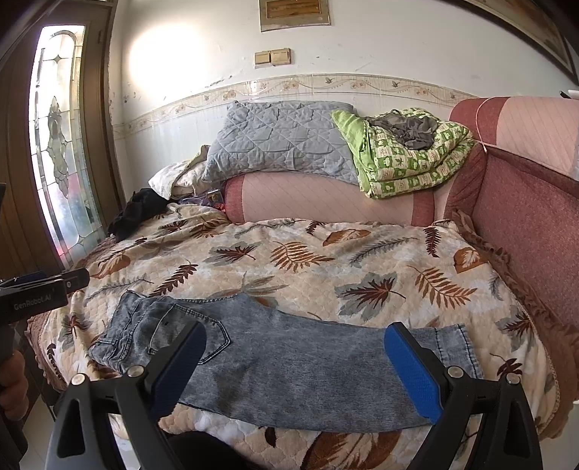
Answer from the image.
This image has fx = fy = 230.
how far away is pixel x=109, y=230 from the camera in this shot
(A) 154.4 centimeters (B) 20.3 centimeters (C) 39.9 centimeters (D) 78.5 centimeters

(D)

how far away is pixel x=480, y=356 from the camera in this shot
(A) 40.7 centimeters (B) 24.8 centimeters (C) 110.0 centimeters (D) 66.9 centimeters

(B)

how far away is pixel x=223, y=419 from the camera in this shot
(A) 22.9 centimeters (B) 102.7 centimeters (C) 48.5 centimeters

(A)

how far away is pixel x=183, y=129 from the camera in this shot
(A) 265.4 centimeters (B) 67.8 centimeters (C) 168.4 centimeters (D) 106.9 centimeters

(D)

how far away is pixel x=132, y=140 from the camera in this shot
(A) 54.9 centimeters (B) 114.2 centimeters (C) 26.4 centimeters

(B)

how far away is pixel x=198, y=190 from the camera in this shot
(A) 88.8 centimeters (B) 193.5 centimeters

(A)

